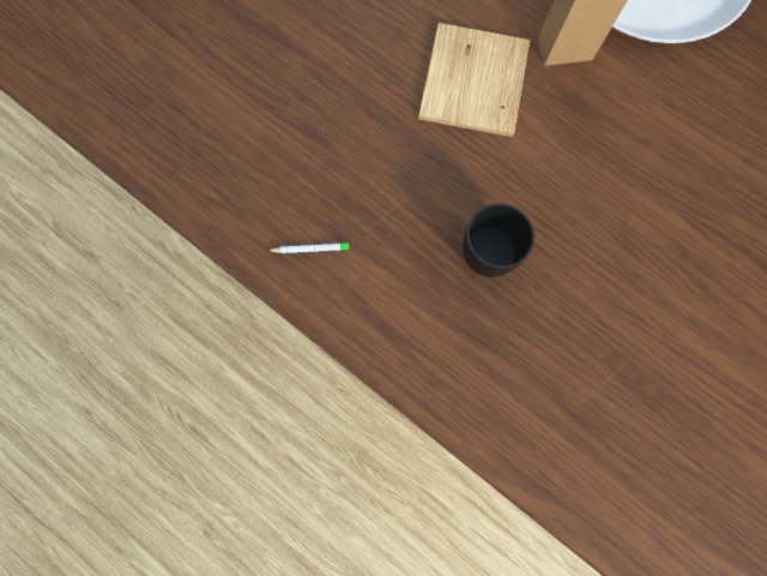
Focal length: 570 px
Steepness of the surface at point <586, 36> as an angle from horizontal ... 90°
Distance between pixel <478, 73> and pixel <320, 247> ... 28.2 cm
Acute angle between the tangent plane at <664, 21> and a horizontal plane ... 0°
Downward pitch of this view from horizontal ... 77°
